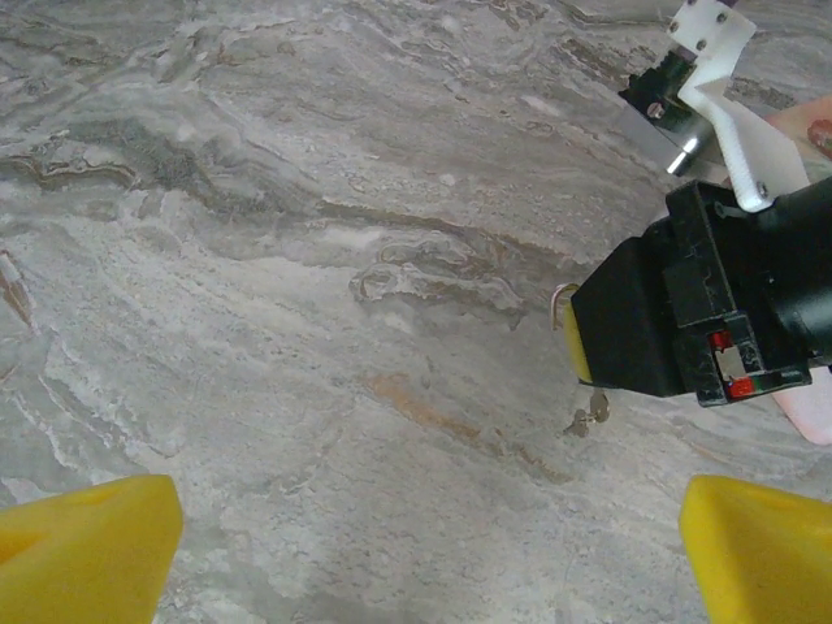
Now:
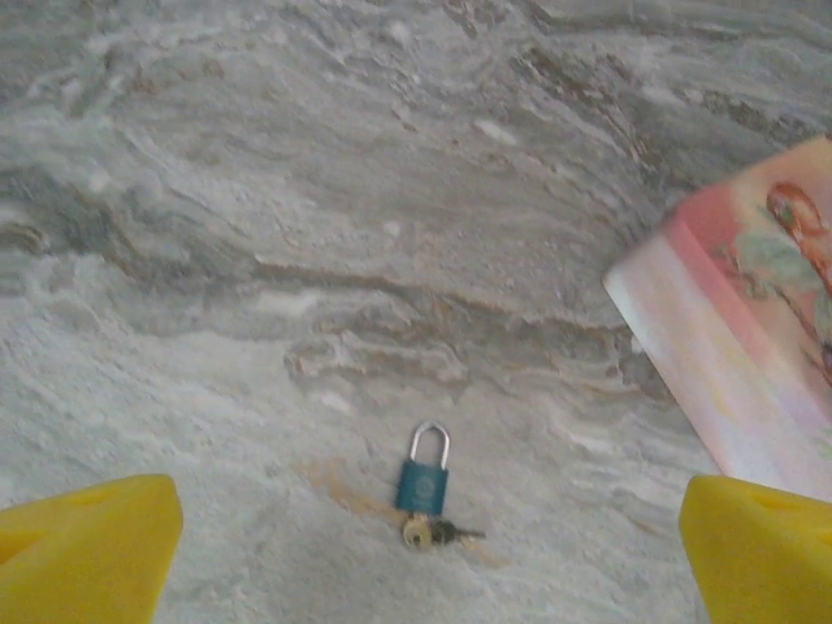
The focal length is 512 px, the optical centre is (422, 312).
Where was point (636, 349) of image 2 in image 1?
hidden
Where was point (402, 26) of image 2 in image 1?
[452, 20]
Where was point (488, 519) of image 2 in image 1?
[548, 436]
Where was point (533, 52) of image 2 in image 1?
[571, 43]
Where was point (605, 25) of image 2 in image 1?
[636, 23]
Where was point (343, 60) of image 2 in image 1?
[400, 45]
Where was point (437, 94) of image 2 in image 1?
[485, 73]
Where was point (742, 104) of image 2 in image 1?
[772, 89]
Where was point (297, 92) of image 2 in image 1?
[359, 68]
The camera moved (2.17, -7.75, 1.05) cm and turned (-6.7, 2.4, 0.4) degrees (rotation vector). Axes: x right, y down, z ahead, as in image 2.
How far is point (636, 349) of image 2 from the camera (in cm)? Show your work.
Match in image 1: hidden, so can't triangulate
Depth ≈ 32.9 cm
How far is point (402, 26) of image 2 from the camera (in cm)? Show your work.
Match in image 1: (452, 20)
Lens distortion: small
Without the rotation = (452, 20) rotated by (6.7, -2.4, -0.4) degrees = (430, -65)
Shift in y = -65 - 26 = -91 px
Pixels from centre = -65 - 312 = -377 px
Depth = (focal length * move down - pixels from centre * move ahead) / shift = (512 * (-7.75) - (-377) * 1.05) / (-91) = (-3968 - (-395.85)) / (-91) = -3572.15 / (-91) = 39.3 cm
